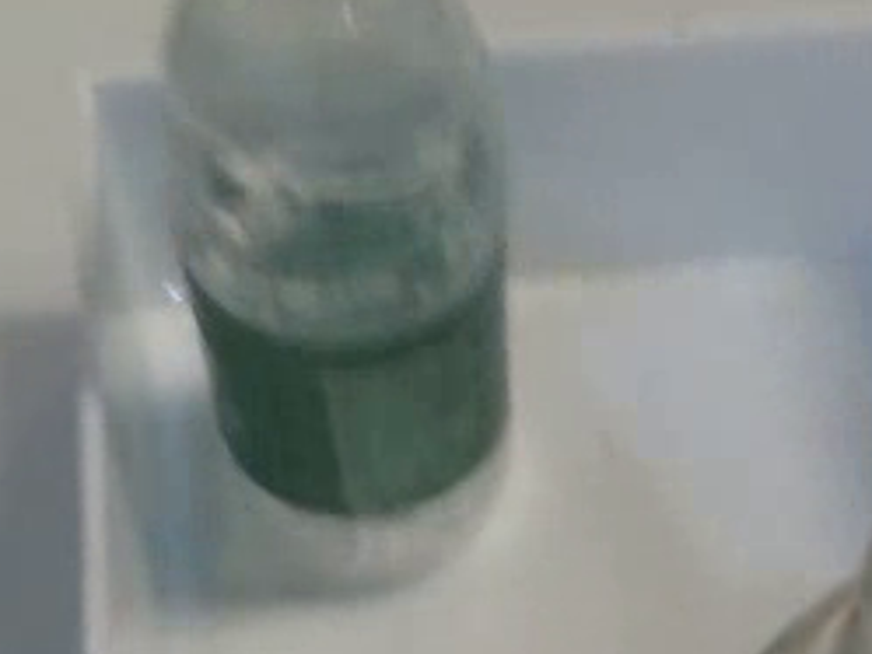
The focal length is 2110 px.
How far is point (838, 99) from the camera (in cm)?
46.9
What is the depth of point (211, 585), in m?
0.460
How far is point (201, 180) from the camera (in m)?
0.352
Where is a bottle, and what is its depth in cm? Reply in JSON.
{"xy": [337, 138], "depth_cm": 33.8}
